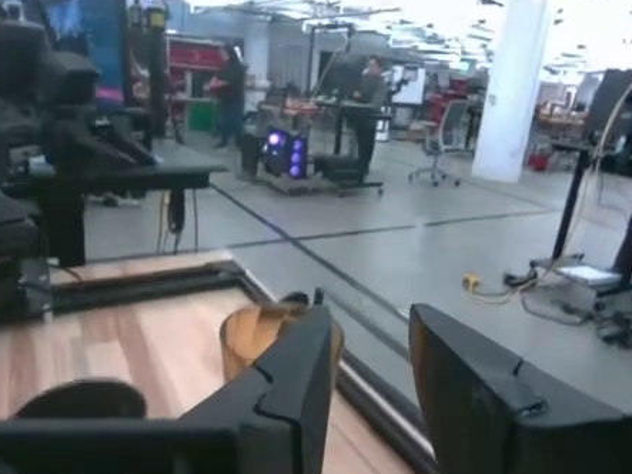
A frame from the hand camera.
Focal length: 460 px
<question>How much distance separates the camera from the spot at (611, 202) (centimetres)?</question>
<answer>About 337.5 cm.</answer>
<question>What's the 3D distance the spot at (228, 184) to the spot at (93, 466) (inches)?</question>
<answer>Roughly 183.1 in in a straight line.</answer>
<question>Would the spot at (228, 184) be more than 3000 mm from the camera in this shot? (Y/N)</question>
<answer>Y</answer>
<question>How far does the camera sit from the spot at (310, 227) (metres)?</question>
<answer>Maybe 3.621 m.</answer>
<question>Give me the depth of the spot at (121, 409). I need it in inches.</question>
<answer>It's 12.5 in away.</answer>
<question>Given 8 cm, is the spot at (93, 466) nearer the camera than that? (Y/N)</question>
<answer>Y</answer>
